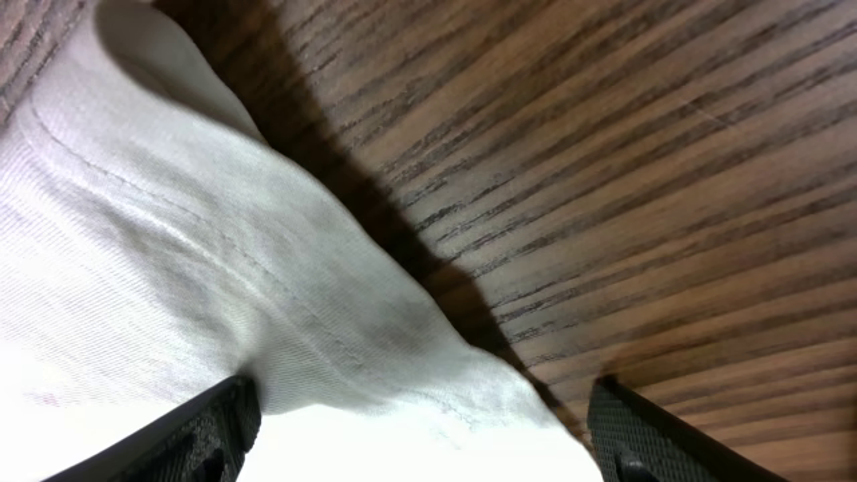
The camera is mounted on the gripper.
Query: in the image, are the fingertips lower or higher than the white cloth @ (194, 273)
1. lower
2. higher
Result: 1.
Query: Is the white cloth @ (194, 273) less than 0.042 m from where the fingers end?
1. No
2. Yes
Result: 1.
